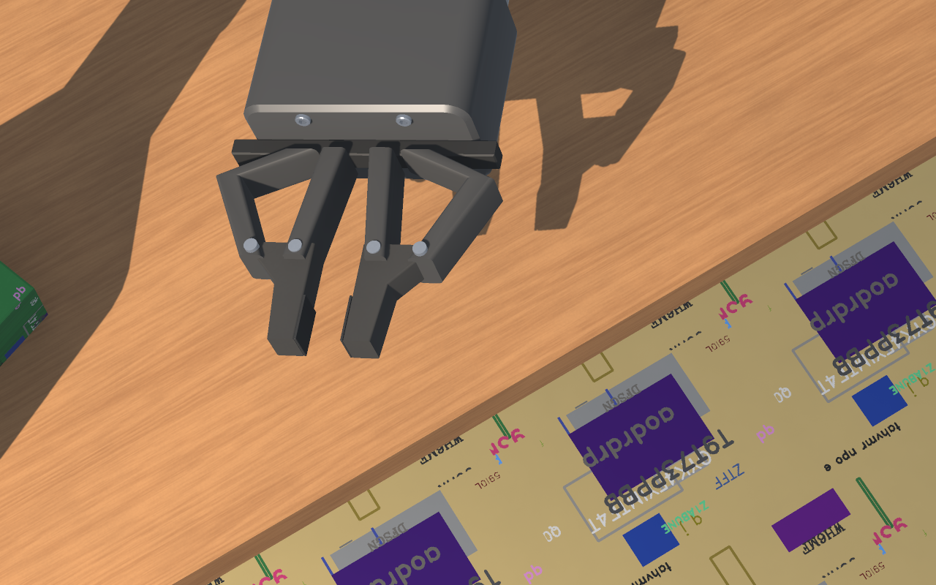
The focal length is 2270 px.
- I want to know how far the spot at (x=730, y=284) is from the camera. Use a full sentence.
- The distance from the camera to the spot at (x=730, y=284) is 71.7 inches.
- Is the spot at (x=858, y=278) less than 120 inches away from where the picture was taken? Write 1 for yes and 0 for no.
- 1
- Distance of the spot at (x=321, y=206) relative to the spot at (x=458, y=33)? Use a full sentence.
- In the real scene, the spot at (x=458, y=33) and the spot at (x=321, y=206) are separated by 2.8 inches, point to point.
